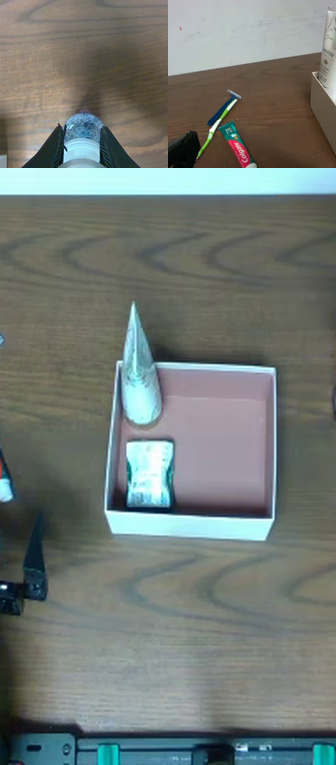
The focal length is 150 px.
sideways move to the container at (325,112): right 10.6 centimeters
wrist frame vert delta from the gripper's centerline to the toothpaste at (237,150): down 14.5 centimeters
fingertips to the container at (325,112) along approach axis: 15.2 centimeters
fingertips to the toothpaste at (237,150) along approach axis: 11.3 centimeters
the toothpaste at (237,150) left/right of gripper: left
